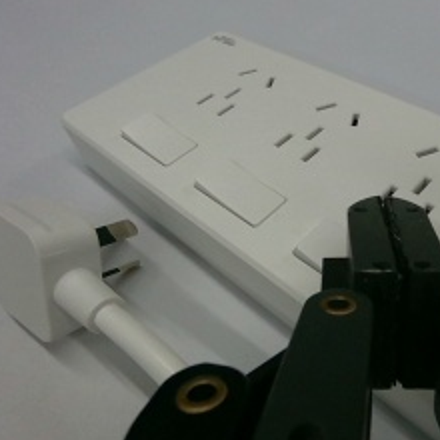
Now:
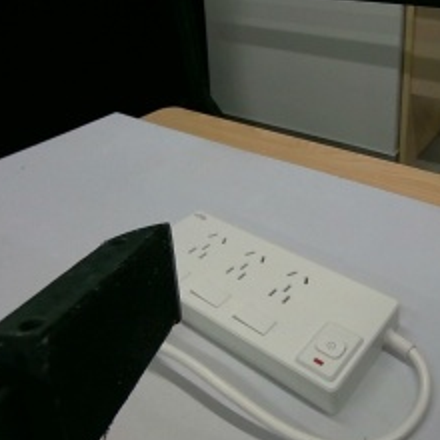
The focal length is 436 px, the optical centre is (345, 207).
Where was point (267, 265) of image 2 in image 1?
[366, 131]
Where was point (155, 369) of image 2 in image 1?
[117, 360]
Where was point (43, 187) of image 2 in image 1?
out of view
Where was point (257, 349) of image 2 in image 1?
hidden
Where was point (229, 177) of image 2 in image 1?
out of view
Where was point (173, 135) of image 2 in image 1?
out of view
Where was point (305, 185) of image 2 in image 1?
[409, 3]
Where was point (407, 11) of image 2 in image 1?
out of view
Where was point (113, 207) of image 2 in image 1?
[85, 38]
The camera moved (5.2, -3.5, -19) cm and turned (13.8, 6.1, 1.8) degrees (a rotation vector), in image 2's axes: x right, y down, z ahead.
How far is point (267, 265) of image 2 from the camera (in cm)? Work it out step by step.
Same point in image 1: (366, 131)
Lens distortion: small
Without the rotation = (366, 131) rotated by (-13.8, -6.1, -1.8) degrees = (319, 237)
Shift in x = 319 - 267 = 52 px
Pixels from centre = 319 - 345 = -26 px
Depth = (focal length * move right - pixels from centre * move ahead) / shift = (436 * 5.2 - (-26) * (-19)) / 52 = (2267.2 - 494) / 52 = 1773.2 / 52 = 34.1 cm
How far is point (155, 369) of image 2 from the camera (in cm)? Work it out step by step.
Same point in image 1: (117, 360)
Lens distortion: small
Without the rotation = (117, 360) rotated by (-13.8, -6.1, -1.8) degrees = (25, 519)
Shift in y = 519 - 369 = 150 px
Pixels from centre = 519 - 207 = 312 px
Depth = (focal length * move down - pixels from centre * move ahead) / shift = (436 * (-3.5) - 312 * (-19)) / 150 = (-1526 - (-5928)) / 150 = 4402 / 150 = 29.3 cm
